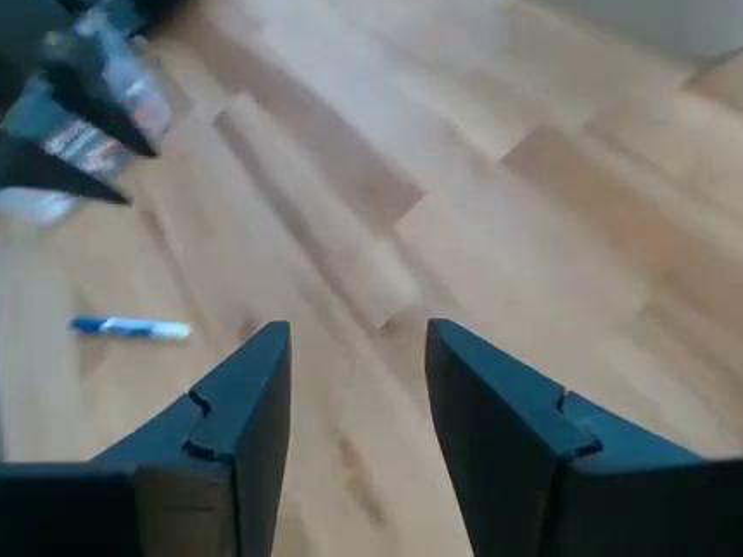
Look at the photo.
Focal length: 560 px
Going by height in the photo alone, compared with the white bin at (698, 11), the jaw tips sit lower.
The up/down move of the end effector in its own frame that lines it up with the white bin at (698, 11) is 68 millimetres up.
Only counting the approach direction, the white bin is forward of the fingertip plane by 198 millimetres.
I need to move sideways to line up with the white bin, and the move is 178 millimetres to the right.
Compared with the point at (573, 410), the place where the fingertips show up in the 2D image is higher.
